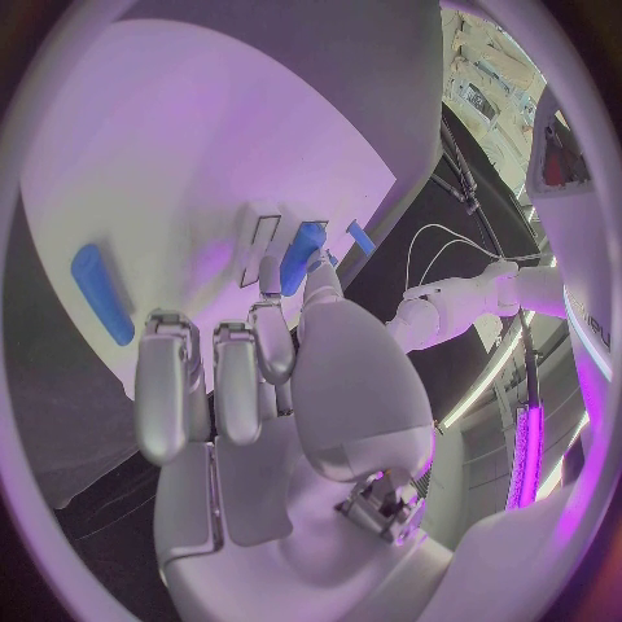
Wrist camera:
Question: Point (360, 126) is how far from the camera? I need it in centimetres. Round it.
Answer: 11 cm

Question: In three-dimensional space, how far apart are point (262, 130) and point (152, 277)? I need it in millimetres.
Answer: 85 mm

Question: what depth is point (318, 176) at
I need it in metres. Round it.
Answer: 0.12 m

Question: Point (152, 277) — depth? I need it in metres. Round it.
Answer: 0.07 m

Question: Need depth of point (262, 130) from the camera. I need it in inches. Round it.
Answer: 3 in

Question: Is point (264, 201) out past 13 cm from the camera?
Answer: no

